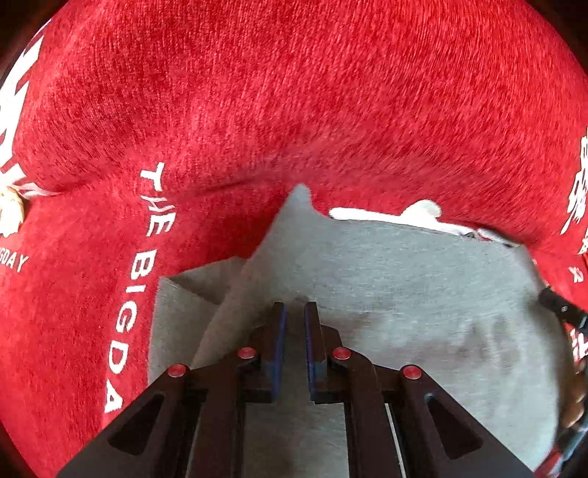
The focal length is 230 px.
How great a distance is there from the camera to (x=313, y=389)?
2.53 inches

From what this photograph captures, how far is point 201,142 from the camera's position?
12.8cm

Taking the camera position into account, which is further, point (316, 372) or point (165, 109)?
point (165, 109)

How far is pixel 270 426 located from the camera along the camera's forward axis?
0.288ft

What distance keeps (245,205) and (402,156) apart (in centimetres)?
12.8

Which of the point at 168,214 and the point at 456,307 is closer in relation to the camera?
the point at 456,307

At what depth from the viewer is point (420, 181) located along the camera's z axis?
0.511 feet

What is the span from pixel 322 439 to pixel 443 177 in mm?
196

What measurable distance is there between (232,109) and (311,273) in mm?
109

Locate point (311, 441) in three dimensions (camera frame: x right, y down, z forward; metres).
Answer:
(0.009, 0.098, 0.086)

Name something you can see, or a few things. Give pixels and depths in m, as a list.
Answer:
- red blanket (257,110): 0.110 m

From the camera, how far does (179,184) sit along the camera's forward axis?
15.7cm

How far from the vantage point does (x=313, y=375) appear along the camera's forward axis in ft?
0.225

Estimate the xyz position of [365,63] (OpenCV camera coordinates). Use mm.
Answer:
(37, -99, 86)

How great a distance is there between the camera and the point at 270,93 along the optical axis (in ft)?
0.338

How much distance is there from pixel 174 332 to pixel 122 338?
0.080 m

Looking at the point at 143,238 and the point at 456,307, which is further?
the point at 143,238

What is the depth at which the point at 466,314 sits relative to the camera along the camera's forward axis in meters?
0.127
